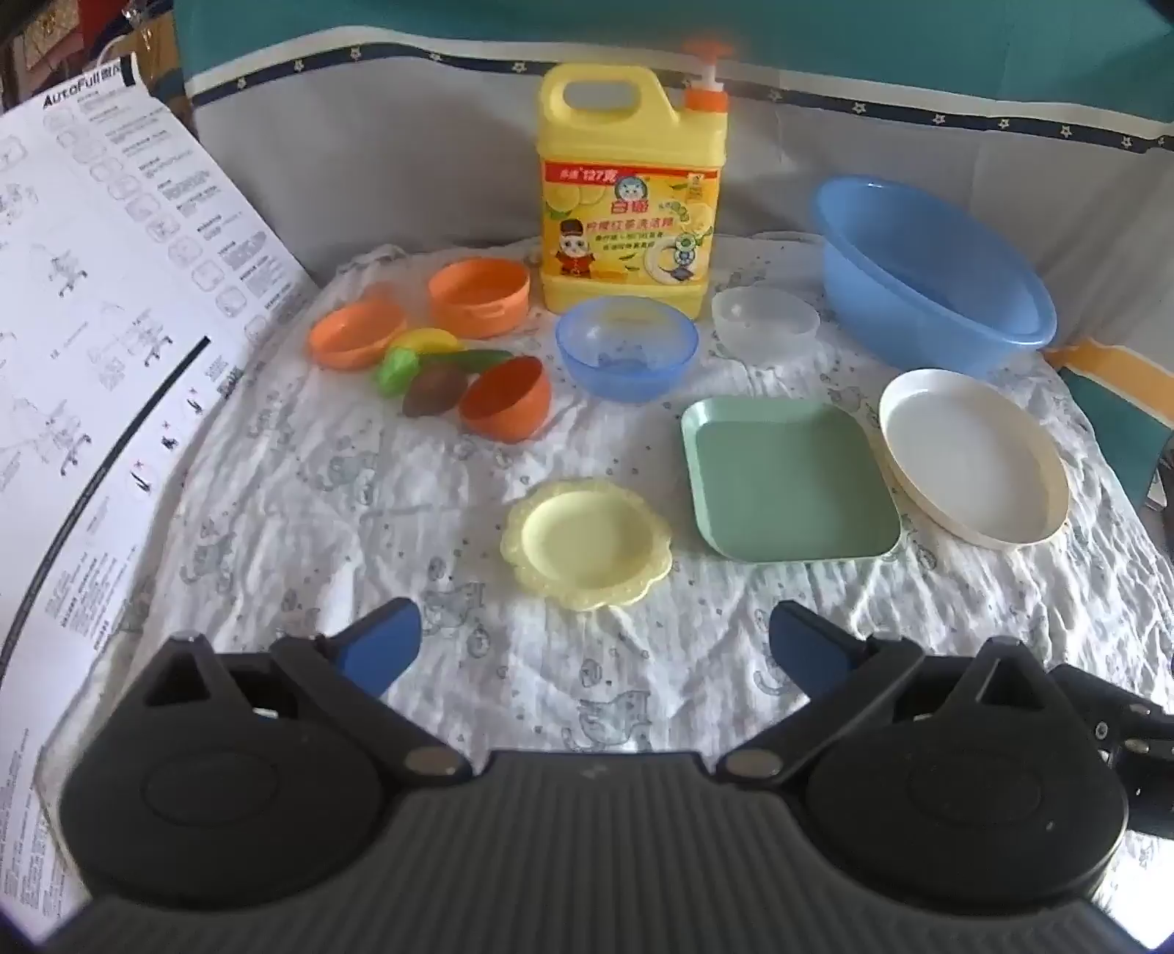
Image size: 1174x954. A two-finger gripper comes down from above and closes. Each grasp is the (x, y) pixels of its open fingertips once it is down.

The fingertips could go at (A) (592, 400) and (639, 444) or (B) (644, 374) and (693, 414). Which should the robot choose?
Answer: B

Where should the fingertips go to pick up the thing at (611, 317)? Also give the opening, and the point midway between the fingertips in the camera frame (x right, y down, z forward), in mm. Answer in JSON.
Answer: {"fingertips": [[544, 358], [600, 360]], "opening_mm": 43, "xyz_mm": [-15, -85, 413]}

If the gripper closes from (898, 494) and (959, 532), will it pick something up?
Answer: No

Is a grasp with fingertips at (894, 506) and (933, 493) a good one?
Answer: Yes

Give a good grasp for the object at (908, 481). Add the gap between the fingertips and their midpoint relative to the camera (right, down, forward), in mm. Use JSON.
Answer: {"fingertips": [[927, 542], [930, 486]], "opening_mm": 54, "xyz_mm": [235, 30, 327]}

